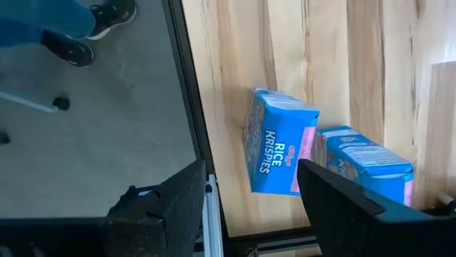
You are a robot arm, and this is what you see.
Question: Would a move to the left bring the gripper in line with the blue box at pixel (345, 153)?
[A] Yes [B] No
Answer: [B] No

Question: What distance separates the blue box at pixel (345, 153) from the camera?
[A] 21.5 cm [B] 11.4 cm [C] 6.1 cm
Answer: [A] 21.5 cm

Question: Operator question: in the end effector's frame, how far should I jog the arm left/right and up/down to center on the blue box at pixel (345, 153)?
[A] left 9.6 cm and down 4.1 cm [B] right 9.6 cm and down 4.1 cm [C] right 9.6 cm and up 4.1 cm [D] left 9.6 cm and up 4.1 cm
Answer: [B] right 9.6 cm and down 4.1 cm

